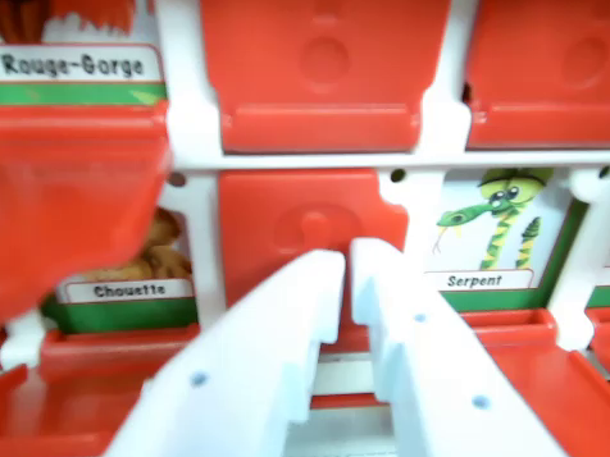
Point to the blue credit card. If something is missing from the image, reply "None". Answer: None
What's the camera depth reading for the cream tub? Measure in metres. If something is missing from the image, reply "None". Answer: None
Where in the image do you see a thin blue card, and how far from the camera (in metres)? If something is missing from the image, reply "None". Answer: None
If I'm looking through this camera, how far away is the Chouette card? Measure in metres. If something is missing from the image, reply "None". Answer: Roughly 0.080 metres from the viewpoint.
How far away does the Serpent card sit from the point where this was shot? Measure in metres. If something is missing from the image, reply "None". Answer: It's about 0.079 metres away.
